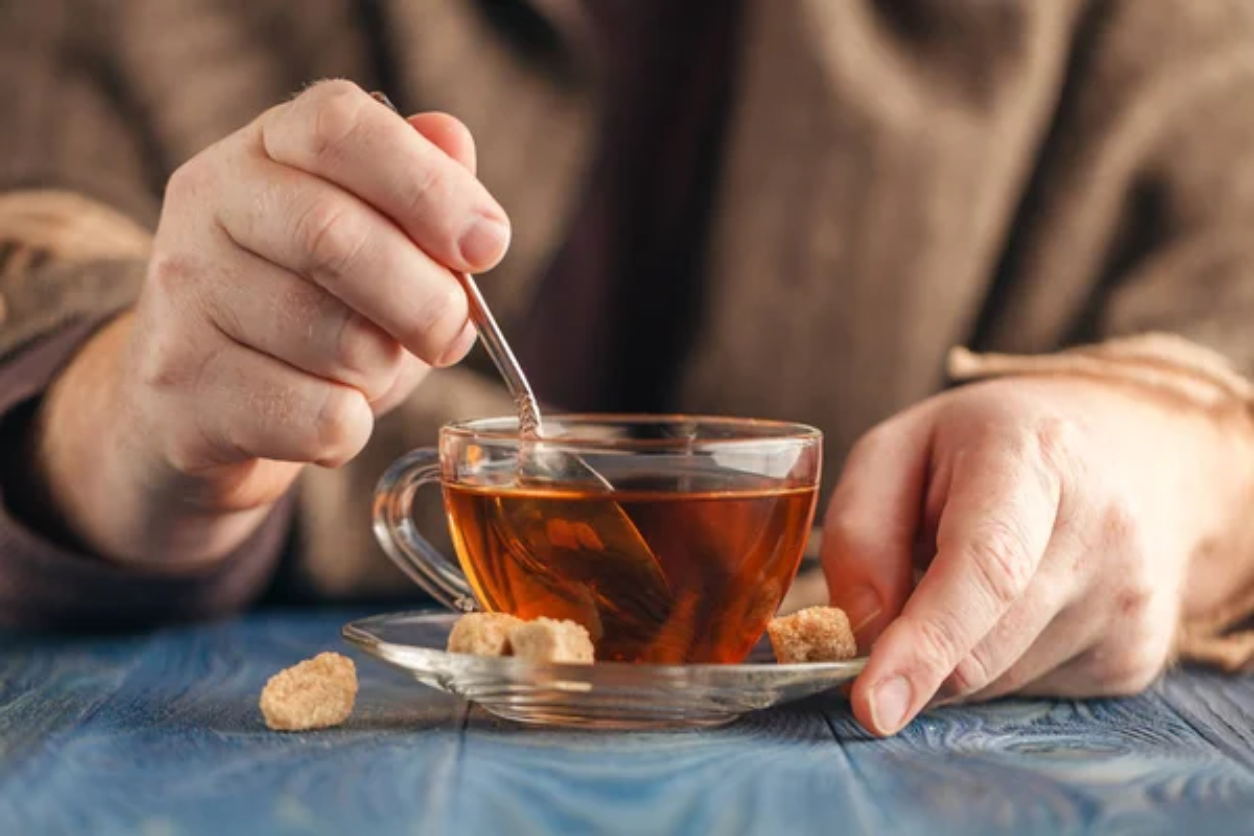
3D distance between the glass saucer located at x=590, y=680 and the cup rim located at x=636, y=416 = 11.0 cm.
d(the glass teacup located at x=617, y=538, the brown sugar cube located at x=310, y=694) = 8.4 cm.
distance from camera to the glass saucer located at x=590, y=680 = 50.6 cm.
